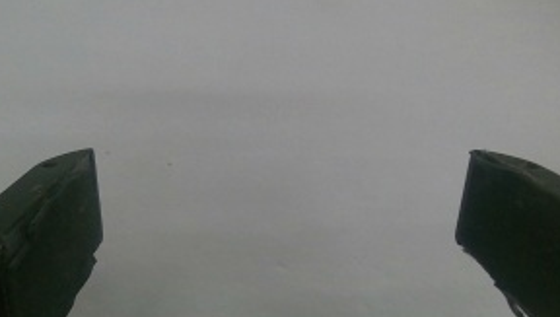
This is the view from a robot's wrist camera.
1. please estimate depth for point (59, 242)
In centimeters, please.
6.7 cm
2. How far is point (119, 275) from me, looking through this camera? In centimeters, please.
11.8 cm
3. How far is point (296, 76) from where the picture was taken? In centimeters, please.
17.6 cm
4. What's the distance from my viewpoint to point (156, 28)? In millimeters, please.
176 mm
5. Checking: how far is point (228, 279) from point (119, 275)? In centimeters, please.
3.2 cm
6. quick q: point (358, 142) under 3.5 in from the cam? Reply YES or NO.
NO
